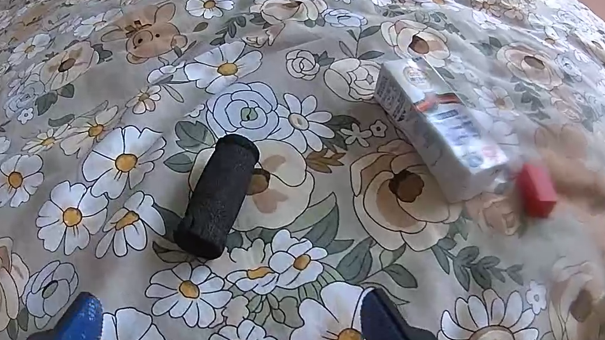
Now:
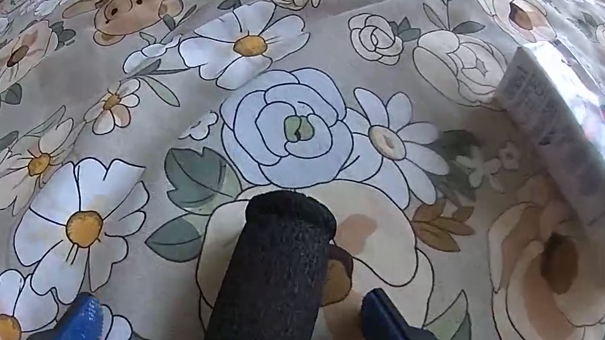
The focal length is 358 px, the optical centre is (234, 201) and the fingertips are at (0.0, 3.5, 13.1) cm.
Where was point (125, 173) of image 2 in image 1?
[150, 135]
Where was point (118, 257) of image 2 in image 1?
[148, 170]
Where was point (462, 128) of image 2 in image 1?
[347, 114]
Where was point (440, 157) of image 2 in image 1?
[329, 129]
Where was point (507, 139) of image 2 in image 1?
[377, 119]
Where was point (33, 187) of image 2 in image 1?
[92, 142]
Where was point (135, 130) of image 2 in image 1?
[157, 113]
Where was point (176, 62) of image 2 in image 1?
[182, 77]
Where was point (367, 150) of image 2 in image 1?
[286, 125]
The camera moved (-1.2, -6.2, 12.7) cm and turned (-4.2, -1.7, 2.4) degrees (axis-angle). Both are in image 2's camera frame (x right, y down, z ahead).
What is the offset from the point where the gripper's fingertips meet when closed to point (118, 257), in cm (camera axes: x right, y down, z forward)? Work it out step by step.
Match in image 1: (148, 170)
Lens distortion: small
With the camera's turn undone = (148, 170) rotated by (4.2, 1.7, -2.4) degrees = (157, 147)
Disparity in y = 147 - 257 = -110 px
Pixels from centre = 147 - 201 = -54 px
Depth = (focal length · move down - pixels from centre · move ahead) / disparity = (358 · (-6.2) - (-54) · 12.7) / (-110) = (-2219.6 - (-685.8)) / (-110) = -1533.8 / (-110) = 13.9 cm
Right of the camera ≈ -4.7 cm
Down from the camera ≈ 2.3 cm
Offset = (right, down, depth) - fingertips = (-4.7, 2.3, 13.9) - (0.0, 3.5, 13.1) = (-4.7, -1.2, 0.8) cm
Between the fingers? maybe
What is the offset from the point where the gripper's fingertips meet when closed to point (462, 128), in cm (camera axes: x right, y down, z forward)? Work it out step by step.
Match in image 1: (347, 114)
Lens distortion: too large to triangulate
Depth ≈ 14.6 cm
Right of the camera ≈ 11.1 cm
Down from the camera ≈ -3.5 cm
Offset = (right, down, depth) - fingertips = (11.1, -3.5, 14.6) - (0.0, 3.5, 13.1) = (11.1, -7.0, 1.5) cm
Between the fingers? no
